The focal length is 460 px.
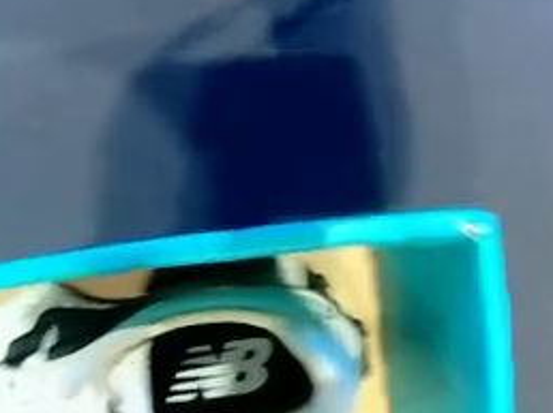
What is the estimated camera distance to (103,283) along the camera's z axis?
26.2cm

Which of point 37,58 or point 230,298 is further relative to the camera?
point 37,58

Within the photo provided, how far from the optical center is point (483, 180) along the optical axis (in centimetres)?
29.1

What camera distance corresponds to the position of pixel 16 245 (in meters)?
0.27

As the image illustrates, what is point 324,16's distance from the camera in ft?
0.96

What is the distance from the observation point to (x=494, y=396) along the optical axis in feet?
0.46

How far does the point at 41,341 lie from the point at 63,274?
8.7cm

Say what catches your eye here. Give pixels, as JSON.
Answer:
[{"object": "white shoe", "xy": [155, 375]}]

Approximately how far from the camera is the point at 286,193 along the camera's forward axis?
0.921 ft

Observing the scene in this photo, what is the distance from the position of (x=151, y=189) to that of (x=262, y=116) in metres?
0.08

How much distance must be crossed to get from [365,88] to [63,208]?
0.692ft

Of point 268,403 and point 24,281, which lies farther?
point 268,403

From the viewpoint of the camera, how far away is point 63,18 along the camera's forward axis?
0.28 m

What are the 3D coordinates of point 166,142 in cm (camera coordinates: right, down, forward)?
(-7.0, -4.1, 27.8)

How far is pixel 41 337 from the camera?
0.20 meters

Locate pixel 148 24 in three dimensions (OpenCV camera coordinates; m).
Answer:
(-0.089, -0.125, 0.284)

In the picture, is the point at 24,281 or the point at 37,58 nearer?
the point at 24,281

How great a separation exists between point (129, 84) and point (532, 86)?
290 millimetres
